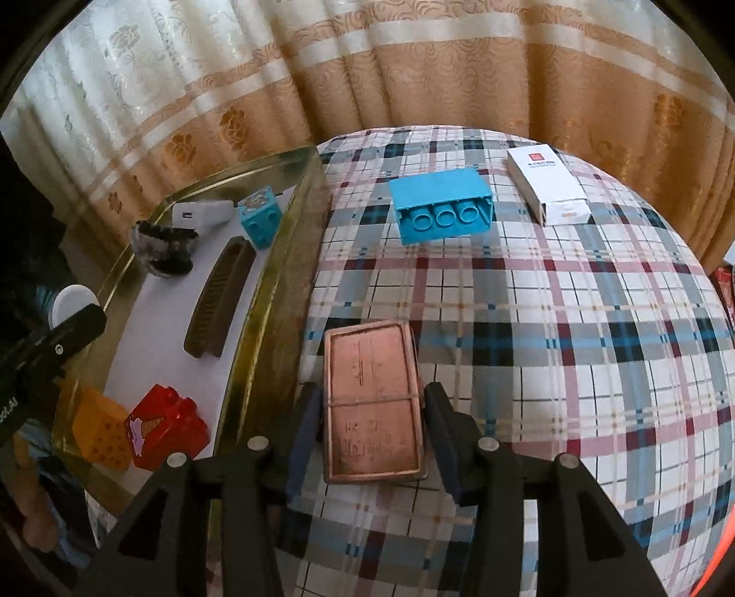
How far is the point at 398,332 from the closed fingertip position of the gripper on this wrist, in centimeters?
3.1

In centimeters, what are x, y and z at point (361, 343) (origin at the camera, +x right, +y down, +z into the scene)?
(-0.4, 1.3, 13.1)

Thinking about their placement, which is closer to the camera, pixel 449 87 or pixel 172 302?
pixel 172 302

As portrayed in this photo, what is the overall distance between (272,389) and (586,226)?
8.97 inches

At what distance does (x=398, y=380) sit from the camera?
0.12m

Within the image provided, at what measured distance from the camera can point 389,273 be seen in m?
0.17

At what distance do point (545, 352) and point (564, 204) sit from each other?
4.12 inches

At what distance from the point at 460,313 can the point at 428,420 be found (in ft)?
0.22

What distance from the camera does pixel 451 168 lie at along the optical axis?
0.735 ft

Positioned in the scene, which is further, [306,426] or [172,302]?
[172,302]

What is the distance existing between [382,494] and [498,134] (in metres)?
0.34

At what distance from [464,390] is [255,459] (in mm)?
95

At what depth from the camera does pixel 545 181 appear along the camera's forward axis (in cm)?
15.5

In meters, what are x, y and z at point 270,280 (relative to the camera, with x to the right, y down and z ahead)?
(-0.048, -0.017, 0.128)

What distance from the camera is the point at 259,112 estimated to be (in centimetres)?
38.6

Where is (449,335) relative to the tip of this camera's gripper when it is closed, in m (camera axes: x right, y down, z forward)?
(0.039, -0.027, 0.012)

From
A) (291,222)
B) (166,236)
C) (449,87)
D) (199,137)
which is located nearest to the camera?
(291,222)

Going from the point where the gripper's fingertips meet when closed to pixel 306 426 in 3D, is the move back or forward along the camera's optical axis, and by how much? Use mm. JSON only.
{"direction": "back", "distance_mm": 36}

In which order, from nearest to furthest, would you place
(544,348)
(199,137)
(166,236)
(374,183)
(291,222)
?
(544,348) → (291,222) → (166,236) → (374,183) → (199,137)

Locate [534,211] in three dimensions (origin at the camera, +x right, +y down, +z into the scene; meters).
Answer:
(0.118, -0.075, 0.168)

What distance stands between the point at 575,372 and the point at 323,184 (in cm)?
22.1

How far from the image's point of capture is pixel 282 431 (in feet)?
0.28

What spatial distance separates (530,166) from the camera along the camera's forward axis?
16.7 centimetres

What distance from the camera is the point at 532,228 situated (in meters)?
0.17

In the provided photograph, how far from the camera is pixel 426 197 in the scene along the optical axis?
16.0 cm

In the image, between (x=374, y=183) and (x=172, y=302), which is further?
(x=374, y=183)

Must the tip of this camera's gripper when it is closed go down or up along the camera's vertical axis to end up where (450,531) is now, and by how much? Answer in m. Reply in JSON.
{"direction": "down", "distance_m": 0.053}
